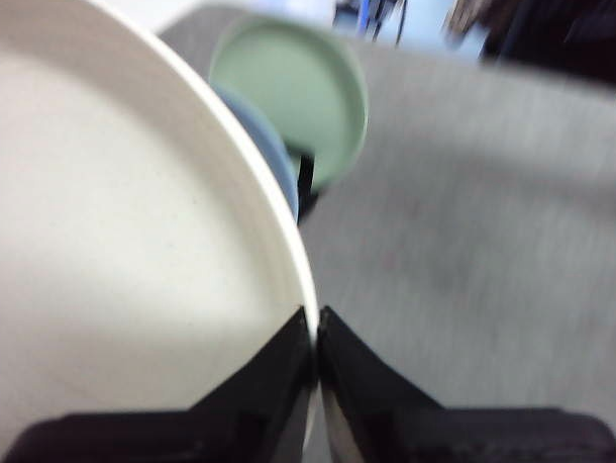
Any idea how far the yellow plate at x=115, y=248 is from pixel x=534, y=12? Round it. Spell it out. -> One hundred fifty-four centimetres.
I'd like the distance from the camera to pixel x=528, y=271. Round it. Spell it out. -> Fifty centimetres.
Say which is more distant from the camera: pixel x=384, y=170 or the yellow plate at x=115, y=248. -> Pixel x=384, y=170.
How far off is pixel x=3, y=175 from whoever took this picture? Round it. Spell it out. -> Sixteen centimetres.
